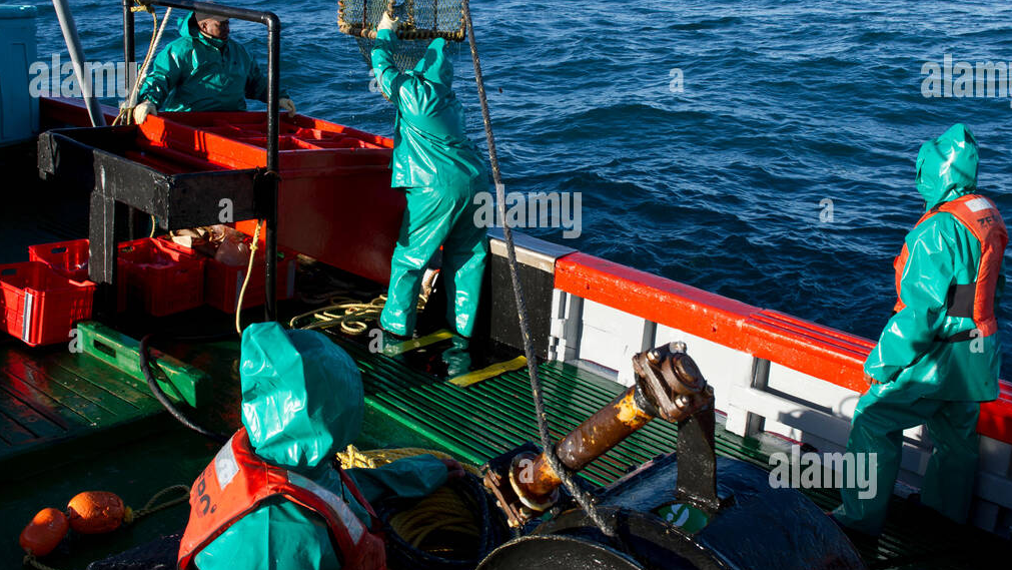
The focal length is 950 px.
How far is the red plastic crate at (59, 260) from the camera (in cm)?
558.2
